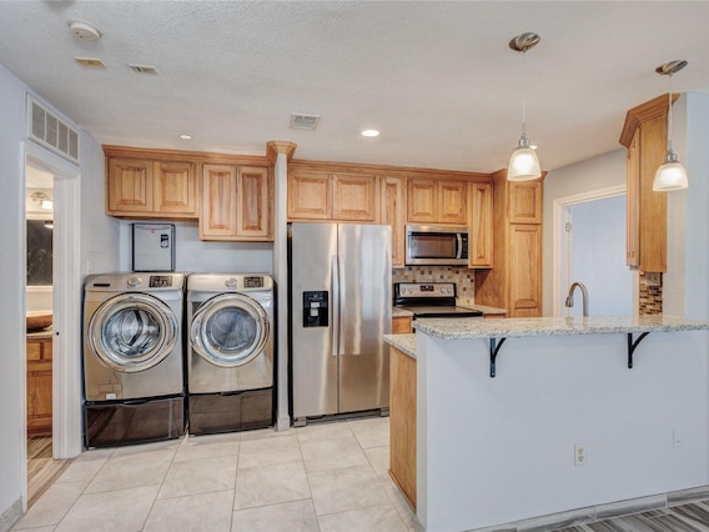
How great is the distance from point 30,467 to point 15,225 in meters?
1.72

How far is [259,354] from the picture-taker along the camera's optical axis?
130 inches

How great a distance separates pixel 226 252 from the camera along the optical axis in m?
4.06

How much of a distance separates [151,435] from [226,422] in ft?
1.81

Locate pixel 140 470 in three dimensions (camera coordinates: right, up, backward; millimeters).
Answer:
(-1441, -1374, -2702)

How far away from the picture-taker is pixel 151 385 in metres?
3.10

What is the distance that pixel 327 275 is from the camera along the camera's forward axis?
3491mm

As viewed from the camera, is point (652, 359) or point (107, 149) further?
point (107, 149)

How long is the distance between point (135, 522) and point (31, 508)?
656 mm

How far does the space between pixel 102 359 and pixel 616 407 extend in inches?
132

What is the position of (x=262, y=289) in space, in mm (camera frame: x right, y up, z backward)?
(-753, -189, -3292)

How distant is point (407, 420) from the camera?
87.9 inches

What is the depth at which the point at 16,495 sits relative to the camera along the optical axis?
2163mm

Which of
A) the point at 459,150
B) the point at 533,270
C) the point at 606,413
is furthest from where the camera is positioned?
the point at 533,270

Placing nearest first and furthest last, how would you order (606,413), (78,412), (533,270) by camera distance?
(606,413), (78,412), (533,270)

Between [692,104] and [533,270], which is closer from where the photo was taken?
[692,104]

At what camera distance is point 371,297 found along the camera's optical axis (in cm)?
361

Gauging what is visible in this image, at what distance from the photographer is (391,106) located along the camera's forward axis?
2.55 metres

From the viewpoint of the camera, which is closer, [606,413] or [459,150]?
[606,413]

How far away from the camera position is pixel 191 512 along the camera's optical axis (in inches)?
87.5

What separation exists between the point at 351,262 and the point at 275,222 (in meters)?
0.79

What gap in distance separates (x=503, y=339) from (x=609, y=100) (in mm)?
1666

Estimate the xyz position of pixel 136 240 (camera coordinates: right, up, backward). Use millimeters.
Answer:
(-2081, 245, -3835)
